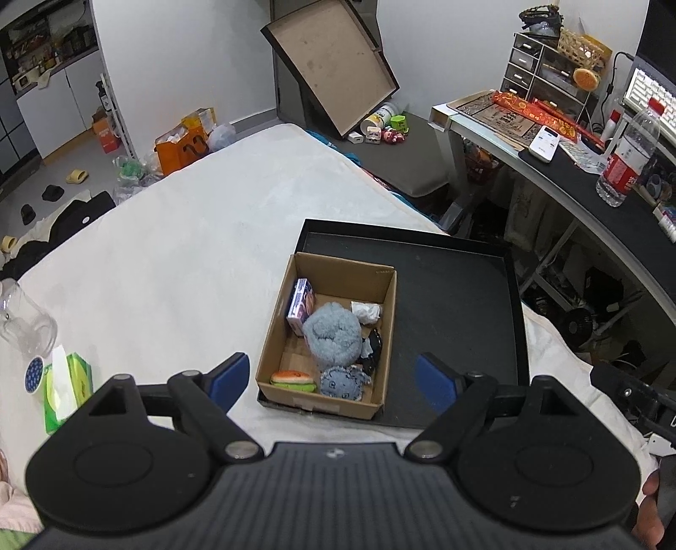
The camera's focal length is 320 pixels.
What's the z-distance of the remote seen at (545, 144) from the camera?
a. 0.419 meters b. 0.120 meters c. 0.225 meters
a.
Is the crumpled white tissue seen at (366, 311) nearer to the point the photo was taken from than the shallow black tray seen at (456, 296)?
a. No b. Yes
b.
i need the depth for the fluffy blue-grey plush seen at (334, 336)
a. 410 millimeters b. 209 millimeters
a.
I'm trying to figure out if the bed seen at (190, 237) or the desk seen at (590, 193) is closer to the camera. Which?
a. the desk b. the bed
a.
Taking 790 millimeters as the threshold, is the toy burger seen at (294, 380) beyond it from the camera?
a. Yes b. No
b.
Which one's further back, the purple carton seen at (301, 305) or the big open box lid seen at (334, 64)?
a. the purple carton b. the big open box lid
b.
